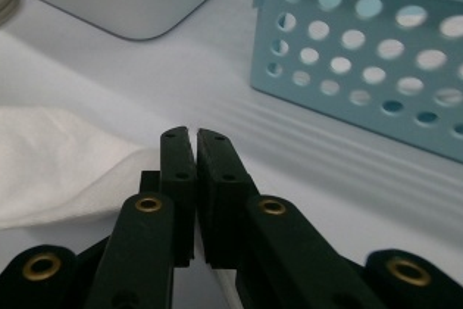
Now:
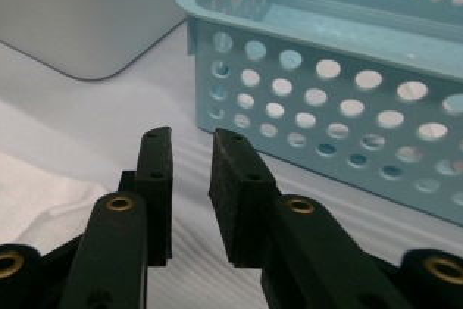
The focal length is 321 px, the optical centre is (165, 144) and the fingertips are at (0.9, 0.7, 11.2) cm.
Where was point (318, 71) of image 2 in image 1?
[398, 19]
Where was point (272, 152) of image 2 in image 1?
[330, 111]
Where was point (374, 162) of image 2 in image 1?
[445, 120]
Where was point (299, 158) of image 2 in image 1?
[359, 117]
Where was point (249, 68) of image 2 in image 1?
[318, 19]
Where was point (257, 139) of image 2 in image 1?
[315, 97]
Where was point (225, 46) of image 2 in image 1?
out of view
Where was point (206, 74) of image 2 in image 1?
[269, 28]
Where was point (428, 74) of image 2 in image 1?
out of view
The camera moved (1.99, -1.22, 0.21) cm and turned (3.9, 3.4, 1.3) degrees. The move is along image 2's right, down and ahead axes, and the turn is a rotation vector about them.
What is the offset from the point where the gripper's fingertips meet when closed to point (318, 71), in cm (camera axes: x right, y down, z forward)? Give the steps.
Match in image 1: (398, 19)
Lens distortion: small
Corrected for the turn = (398, 19) rotated by (-3.9, -3.4, -1.3) degrees = (363, 43)
Shift in x = 363 - 318 = 45 px
Pixels from centre = 363 - 165 = 198 px
Depth = (focal length * move right - pixels from centre * move ahead) / shift = (321 * 1.99 - 198 * 0.21) / 45 = (638.79 - 41.58) / 45 = 597.21 / 45 = 13.3 cm
Right of the camera = (x - centre x) * depth / focal length = (318 - 165) * 13.3 / 321 = 6.3 cm
Down from the camera = (y - centre y) * depth / focal length = (71 - 144) * 13.3 / 321 = -3.0 cm
Offset = (right, down, depth) - fingertips = (6.3, -3.0, 13.3) - (0.9, 0.7, 11.2) = (5.4, -3.7, 2.1) cm
Is that point where the fingertips would close? no
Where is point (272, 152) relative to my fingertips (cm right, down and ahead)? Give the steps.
Match in image 1: (330, 111)
Lens distortion: small
Corrected for the turn = (330, 111) rotated by (-3.9, -3.4, -1.3) degrees = (305, 130)
Shift in x = 305 - 272 = 33 px
Pixels from centre = 305 - 165 = 140 px
Depth = (focal length * move right - pixels from centre * move ahead) / shift = (321 * 1.99 - 140 * 0.21) / 33 = (638.79 - 29.4) / 33 = 609.39 / 33 = 18.5 cm
Right of the camera = (x - centre x) * depth / focal length = (272 - 165) * 18.5 / 321 = 6.2 cm
Down from the camera = (y - centre y) * depth / focal length = (152 - 144) * 18.5 / 321 = 0.5 cm
Offset = (right, down, depth) - fingertips = (6.2, 0.5, 18.5) - (0.9, 0.7, 11.2) = (5.3, -0.2, 7.3) cm
Is that point where the fingertips would close? no
